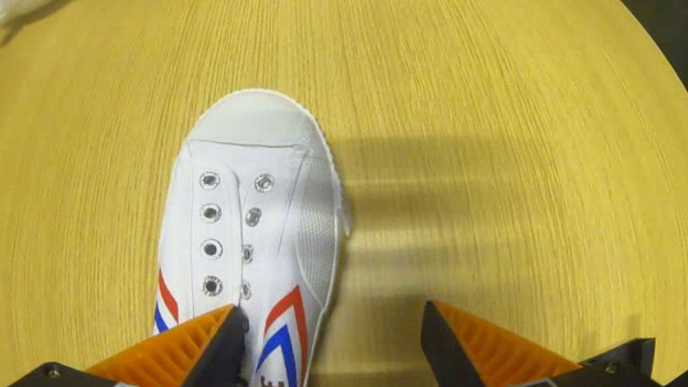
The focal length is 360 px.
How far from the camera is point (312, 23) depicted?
0.24 m

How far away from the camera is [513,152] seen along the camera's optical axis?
8.09 inches

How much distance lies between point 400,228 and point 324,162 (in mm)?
61

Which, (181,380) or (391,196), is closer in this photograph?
(181,380)

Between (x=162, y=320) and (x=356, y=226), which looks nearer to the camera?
(x=162, y=320)

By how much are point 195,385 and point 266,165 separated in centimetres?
11.4

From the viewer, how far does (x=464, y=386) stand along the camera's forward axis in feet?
0.31

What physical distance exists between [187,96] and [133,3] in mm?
179

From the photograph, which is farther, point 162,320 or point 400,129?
point 400,129

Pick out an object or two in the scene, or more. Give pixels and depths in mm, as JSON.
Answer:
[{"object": "desk", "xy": [498, 127], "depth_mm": 211}, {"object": "white shoe", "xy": [257, 237], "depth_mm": 156}]

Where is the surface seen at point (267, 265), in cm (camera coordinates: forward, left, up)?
(15.2, 3.3, -3.6)

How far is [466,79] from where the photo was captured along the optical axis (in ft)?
0.73

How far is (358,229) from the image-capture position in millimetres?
199

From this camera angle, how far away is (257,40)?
24.3cm

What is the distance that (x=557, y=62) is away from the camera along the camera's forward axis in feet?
0.74

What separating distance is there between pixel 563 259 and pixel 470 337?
11.2 cm

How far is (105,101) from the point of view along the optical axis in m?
0.24

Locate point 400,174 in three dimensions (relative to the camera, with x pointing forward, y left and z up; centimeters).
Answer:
(20.6, -3.3, 1.2)
